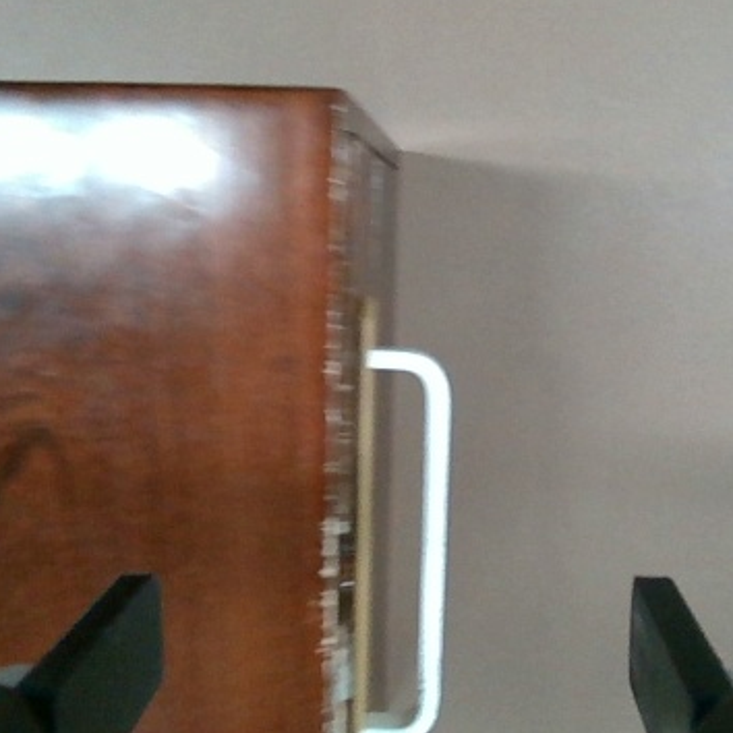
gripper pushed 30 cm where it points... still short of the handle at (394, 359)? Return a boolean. False
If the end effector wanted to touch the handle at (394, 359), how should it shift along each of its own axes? 1.0 cm to the left, 3.2 cm up, 15.4 cm forward
